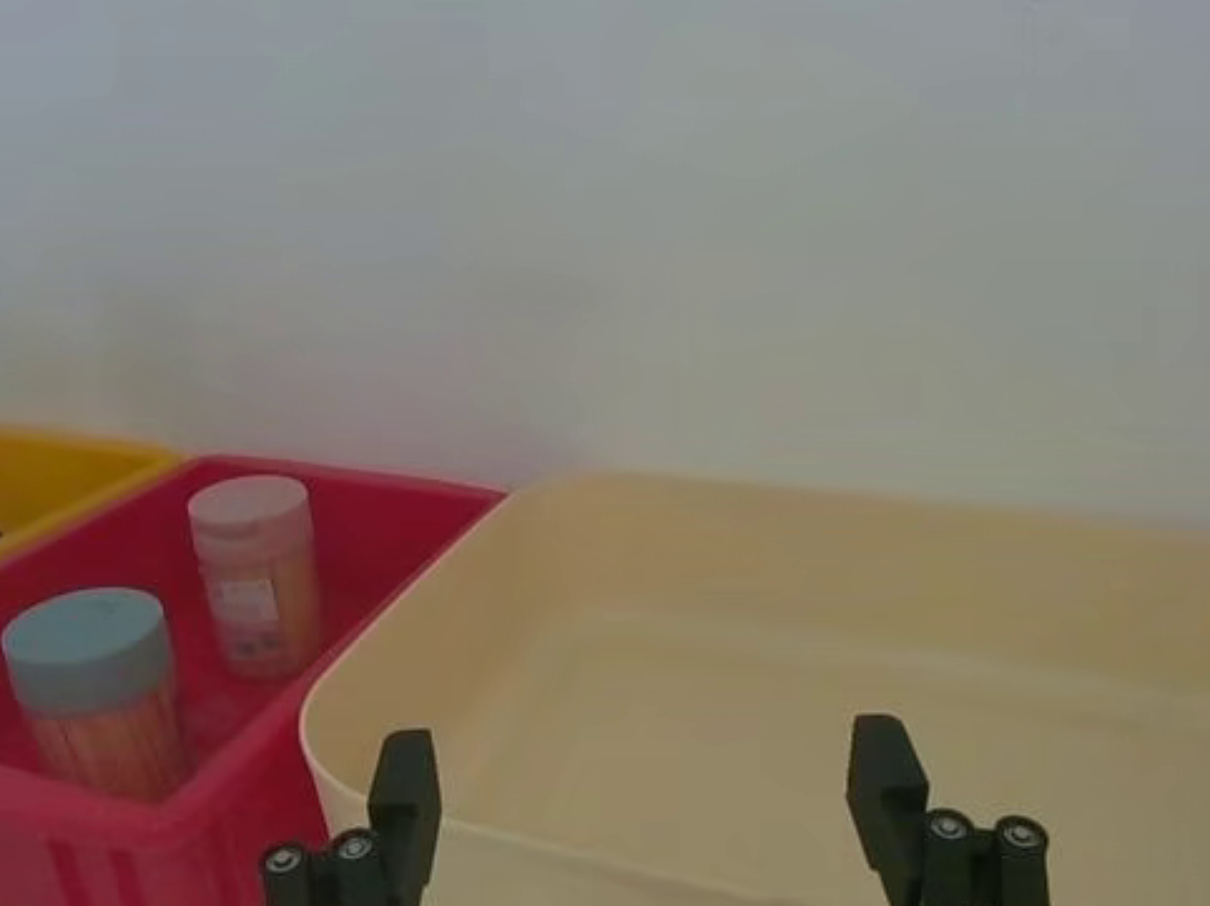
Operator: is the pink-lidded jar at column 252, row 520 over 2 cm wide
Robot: yes
